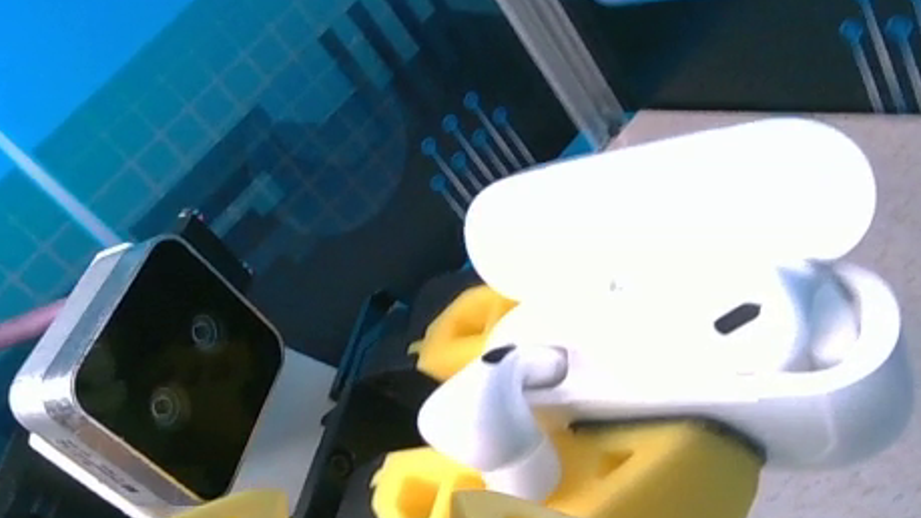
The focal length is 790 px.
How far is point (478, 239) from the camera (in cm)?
13.6
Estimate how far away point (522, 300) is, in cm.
13.9
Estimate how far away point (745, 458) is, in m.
0.114
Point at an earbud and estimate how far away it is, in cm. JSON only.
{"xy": [476, 418], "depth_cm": 11.5}
